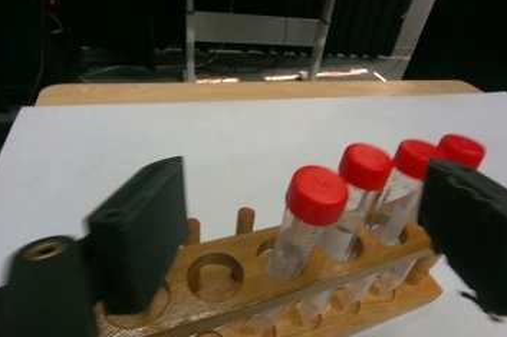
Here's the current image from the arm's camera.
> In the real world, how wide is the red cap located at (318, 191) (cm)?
1.7 cm
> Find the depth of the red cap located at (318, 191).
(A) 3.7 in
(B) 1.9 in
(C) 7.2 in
(A)
